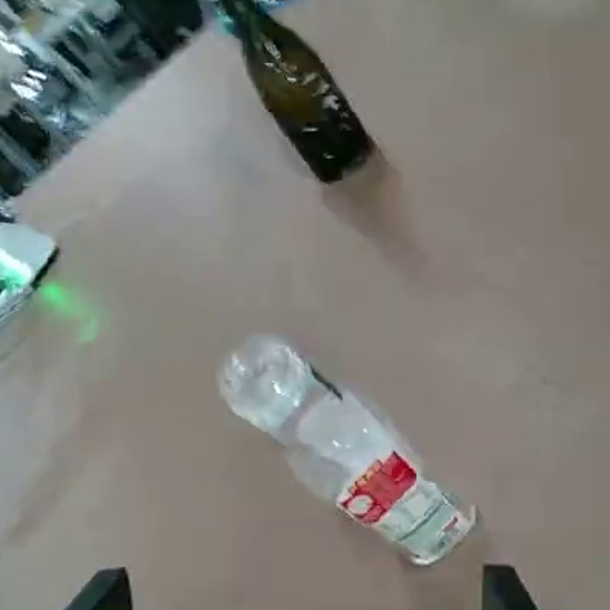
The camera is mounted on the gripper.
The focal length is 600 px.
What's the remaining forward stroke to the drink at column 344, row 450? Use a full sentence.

The gripper's remaining advance to be level with the drink at column 344, row 450 is 144 millimetres.

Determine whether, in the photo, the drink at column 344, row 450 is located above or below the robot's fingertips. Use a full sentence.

The drink at column 344, row 450 appears above the robot's fingertips in the photo.

